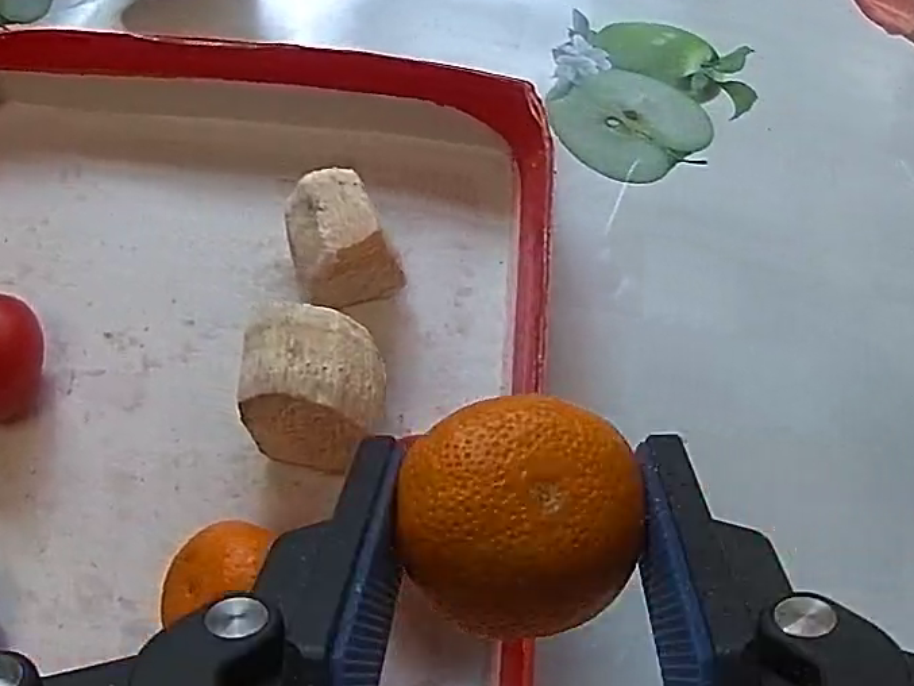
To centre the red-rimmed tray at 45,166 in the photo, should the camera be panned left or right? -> left
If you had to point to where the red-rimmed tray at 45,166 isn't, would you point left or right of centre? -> right
